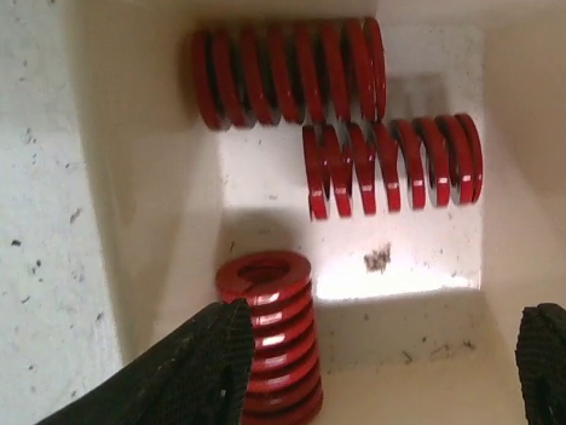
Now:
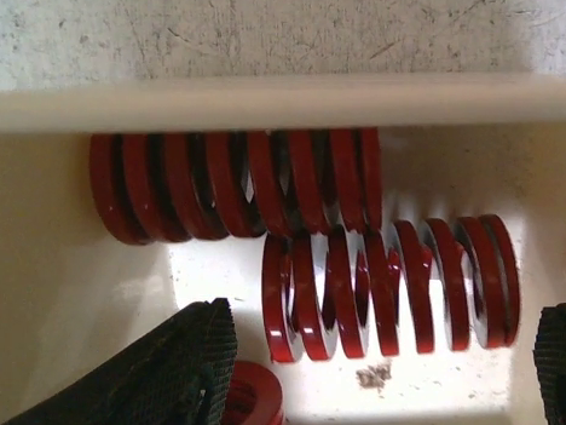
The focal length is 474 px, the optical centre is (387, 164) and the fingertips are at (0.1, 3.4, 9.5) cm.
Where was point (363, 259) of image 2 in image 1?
[374, 142]
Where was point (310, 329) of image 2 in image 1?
[340, 190]
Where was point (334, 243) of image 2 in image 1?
[353, 130]
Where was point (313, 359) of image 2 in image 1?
[341, 215]
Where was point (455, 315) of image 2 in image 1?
[438, 186]
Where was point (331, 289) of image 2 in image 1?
[353, 164]
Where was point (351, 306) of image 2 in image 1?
[367, 176]
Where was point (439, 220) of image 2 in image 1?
[427, 118]
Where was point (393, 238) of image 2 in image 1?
[394, 129]
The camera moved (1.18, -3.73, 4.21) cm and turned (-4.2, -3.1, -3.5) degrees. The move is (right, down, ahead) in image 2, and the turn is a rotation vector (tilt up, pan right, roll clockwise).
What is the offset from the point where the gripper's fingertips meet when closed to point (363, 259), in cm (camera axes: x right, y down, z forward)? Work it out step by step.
Same point in image 1: (374, 142)
Lens distortion: small
Without the rotation = (374, 142) rotated by (4.2, 3.1, 3.5) degrees = (402, 107)
Disparity in y = 107 - 259 = -152 px
Pixels from centre = 107 - 164 = -57 px
Depth = (focal length * move down - pixels from centre * move ahead) / disparity = (474 * (-3.73) - (-57) * 4.21) / (-152) = (-1768.02 - (-239.97)) / (-152) = -1528.05 / (-152) = 10.1 cm
Right of the camera = (x - centre x) * depth / focal length = (363 - 387) * 10.1 / 474 = -0.5 cm
Down from the camera = (y - centre y) * depth / focal length = (259 - 164) * 10.1 / 474 = 2.0 cm
From the fingertips = (right, down, depth) - fingertips = (-0.5, 2.0, 10.1) - (0.1, 3.4, 9.5) = (-0.6, -1.4, 0.6) cm
Would the fingertips close on that exact spot? maybe
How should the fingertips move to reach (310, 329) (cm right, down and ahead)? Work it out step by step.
Same point in image 1: (340, 190)
Lens distortion: small
Without the rotation = (340, 190) rotated by (4.2, 3.1, 3.5) degrees = (365, 153)
Disparity in y = 153 - 329 = -176 px
Pixels from centre = 153 - 164 = -11 px
Depth = (focal length * move down - pixels from centre * move ahead) / disparity = (474 * (-3.73) - (-11) * 4.21) / (-176) = (-1768.02 - (-46.31)) / (-176) = -1721.71 / (-176) = 9.8 cm
Right of the camera = (x - centre x) * depth / focal length = (310 - 387) * 9.8 / 474 = -1.6 cm
Down from the camera = (y - centre y) * depth / focal length = (329 - 164) * 9.8 / 474 = 3.4 cm
From the fingertips = (right, down, depth) - fingertips = (-1.6, 3.4, 9.8) - (0.1, 3.4, 9.5) = (-1.7, 0.0, 0.3) cm
Would the fingertips close on that exact spot? yes
